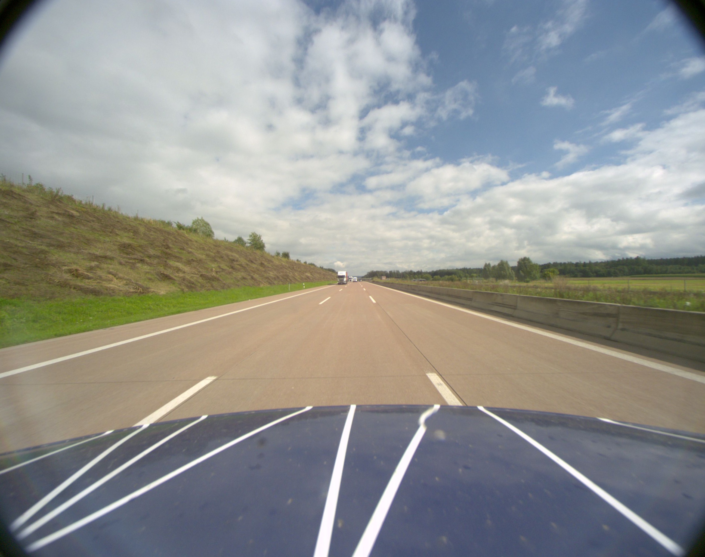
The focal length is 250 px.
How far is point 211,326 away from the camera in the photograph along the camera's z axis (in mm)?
9517

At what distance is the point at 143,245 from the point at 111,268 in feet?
26.9

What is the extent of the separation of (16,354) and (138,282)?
43.0 ft

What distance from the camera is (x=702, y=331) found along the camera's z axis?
4202 mm

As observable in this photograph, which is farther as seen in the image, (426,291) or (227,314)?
(426,291)

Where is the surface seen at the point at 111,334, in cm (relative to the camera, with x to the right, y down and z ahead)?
(-827, 182, 847)

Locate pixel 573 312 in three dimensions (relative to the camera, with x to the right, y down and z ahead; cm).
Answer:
(597, 86, 673)

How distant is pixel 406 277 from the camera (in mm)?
39646

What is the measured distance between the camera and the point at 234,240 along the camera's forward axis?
65095mm

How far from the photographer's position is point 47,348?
6.83 m

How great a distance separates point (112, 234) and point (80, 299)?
12.8m

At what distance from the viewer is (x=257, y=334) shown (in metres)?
7.83

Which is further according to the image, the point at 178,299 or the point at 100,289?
the point at 178,299

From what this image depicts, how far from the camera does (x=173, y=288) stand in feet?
65.0

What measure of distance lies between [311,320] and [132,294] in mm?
13616

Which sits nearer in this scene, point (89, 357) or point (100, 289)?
point (89, 357)

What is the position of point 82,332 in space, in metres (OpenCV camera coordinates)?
(-9.18, 1.73, 8.37)

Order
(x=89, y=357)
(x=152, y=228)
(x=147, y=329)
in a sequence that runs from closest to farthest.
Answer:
(x=89, y=357) → (x=147, y=329) → (x=152, y=228)

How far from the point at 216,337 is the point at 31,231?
18.2 metres

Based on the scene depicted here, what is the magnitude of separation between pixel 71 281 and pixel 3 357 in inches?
407

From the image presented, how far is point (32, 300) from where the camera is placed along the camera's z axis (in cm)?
1106

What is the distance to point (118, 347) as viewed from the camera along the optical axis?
664cm

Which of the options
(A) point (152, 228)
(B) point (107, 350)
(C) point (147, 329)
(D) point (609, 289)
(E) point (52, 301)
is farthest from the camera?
(A) point (152, 228)
